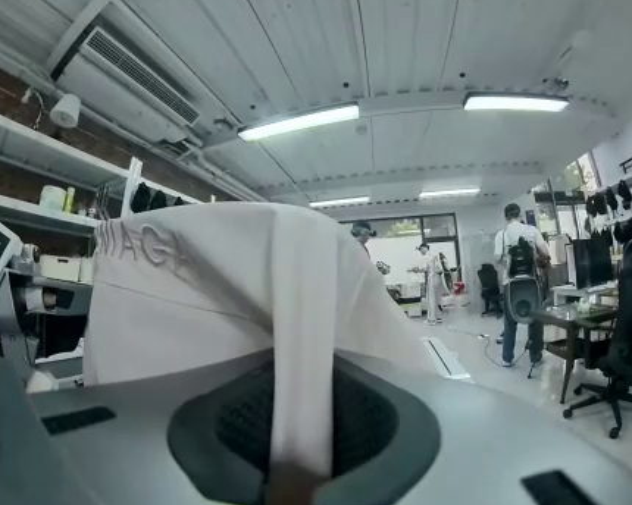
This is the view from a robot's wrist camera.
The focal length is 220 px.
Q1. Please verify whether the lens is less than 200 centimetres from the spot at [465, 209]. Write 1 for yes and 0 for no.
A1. 0

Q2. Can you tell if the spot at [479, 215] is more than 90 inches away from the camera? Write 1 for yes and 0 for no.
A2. 1

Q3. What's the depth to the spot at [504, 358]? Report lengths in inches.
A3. About 78.1 inches from the camera.

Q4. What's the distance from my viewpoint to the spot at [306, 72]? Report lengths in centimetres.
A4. Roughly 173.5 centimetres from the viewpoint.

